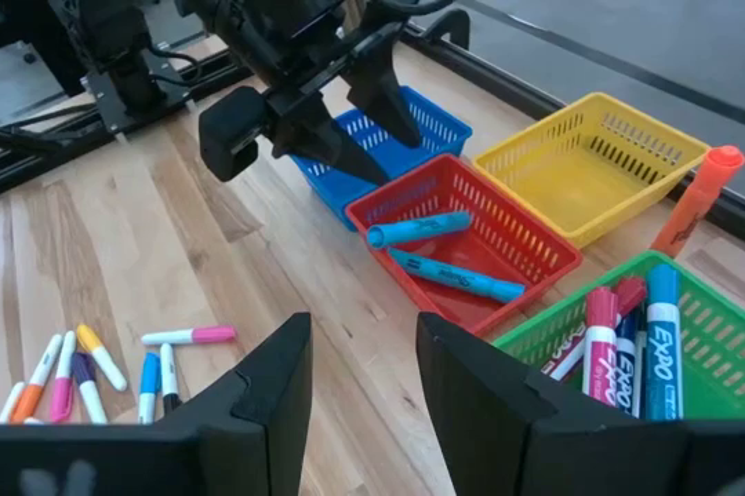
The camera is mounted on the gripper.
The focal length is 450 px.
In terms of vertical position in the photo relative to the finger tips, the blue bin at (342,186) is further up.
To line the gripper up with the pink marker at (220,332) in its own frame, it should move 9.9 cm left and 14.7 cm down.
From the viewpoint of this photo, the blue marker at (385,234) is 36.0 cm away.
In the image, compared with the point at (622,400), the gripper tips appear higher.
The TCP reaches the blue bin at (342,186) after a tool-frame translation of 1.1 cm right, 4.9 cm down and 37.7 cm forward.
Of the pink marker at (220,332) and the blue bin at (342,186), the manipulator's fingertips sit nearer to the pink marker.
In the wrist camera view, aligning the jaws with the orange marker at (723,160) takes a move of 23.3 cm right and 1.2 cm up.
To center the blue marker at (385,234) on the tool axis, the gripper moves 4.0 cm right and 6.0 cm down.
